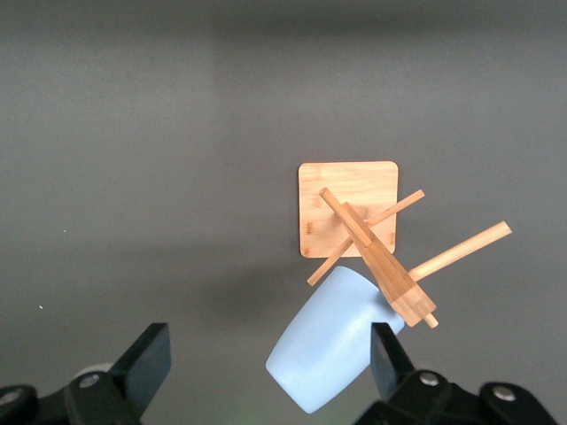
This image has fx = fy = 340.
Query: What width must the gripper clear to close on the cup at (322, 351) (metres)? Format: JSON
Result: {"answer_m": 0.068}
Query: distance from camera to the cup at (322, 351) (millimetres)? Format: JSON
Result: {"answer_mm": 259}
